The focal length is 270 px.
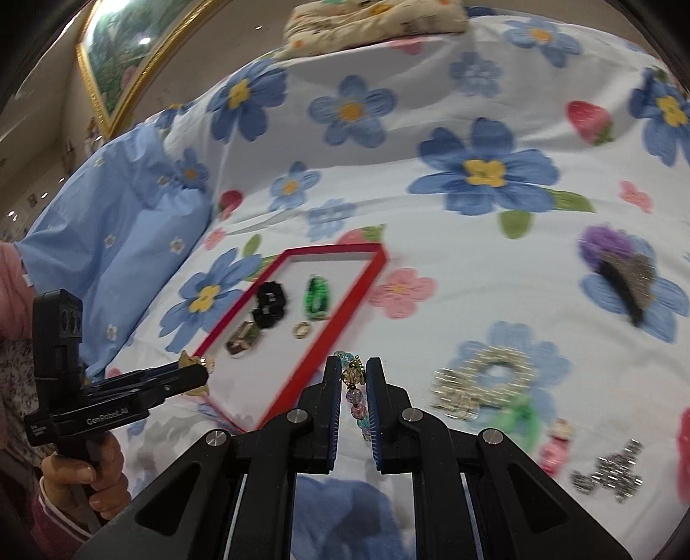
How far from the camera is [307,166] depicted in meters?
0.566

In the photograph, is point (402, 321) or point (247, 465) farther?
point (402, 321)

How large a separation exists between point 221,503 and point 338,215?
49.7 centimetres

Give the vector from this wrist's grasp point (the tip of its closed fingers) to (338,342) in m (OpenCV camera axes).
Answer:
(-0.014, 0.016, 0.164)

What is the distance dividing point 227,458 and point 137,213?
0.973 meters

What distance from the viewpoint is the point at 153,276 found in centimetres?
59.0

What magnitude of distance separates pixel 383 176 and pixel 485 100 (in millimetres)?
275

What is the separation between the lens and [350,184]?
52.1cm

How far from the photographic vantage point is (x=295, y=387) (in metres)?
0.246

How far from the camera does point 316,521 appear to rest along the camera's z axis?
13.8cm

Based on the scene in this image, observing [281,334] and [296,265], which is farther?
[296,265]

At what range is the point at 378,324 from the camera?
0.291 m

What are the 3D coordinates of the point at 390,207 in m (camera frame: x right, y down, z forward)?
(0.068, -0.151, 0.435)

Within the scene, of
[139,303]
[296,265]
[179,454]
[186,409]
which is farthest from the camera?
[139,303]

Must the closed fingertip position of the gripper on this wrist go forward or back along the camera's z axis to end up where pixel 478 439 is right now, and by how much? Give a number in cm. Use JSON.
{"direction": "back", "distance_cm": 6.7}

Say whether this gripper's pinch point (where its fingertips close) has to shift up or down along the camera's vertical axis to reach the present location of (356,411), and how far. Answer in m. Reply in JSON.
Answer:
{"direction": "down", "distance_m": 0.021}

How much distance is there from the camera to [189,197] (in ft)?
2.253

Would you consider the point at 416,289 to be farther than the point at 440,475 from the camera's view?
Yes

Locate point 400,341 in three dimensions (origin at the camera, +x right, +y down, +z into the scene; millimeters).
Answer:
(51, 46, 263)

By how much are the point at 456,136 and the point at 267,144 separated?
0.429 metres

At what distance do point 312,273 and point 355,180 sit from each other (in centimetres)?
24.0

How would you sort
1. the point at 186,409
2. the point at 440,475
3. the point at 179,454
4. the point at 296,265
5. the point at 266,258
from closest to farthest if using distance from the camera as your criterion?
the point at 440,475 → the point at 179,454 → the point at 186,409 → the point at 296,265 → the point at 266,258

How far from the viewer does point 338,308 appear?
29.2cm

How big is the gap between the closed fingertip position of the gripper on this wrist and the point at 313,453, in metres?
0.066

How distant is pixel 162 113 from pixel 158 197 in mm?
402

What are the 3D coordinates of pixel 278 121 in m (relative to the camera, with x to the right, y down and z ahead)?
(-0.165, -0.399, 0.498)

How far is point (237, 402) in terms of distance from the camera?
11.09 inches
